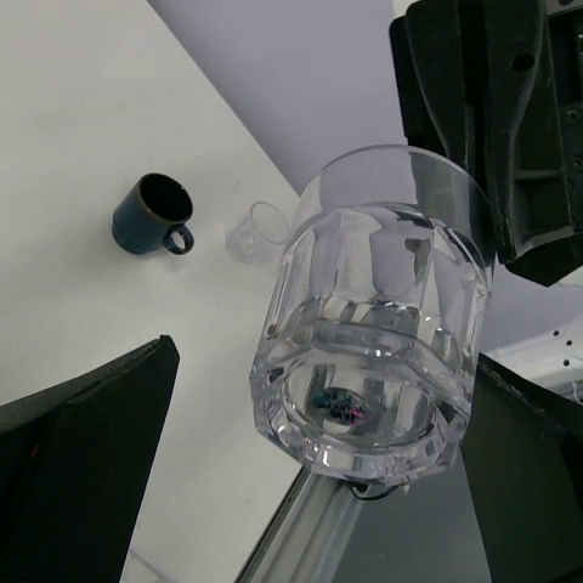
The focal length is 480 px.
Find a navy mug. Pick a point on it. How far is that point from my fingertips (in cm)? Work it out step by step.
Where the fingertips would meet: at (309, 351), depth ≈ 14.9 cm
Navy mug: at (164, 211), depth ≈ 53.0 cm
Ahead = object depth - fingertip depth = 53.0 - 14.9 = 38.1 cm
Right of the fingertips ≈ -17.8 cm
Down from the fingertips ≈ -11.0 cm
Straight-line distance = √(ahead² + right² + down²) = √(38.1² + (-17.8)² + (-11.0)²) = 43.5 cm
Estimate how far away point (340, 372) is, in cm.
9.5
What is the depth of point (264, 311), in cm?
64.3
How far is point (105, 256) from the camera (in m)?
0.509
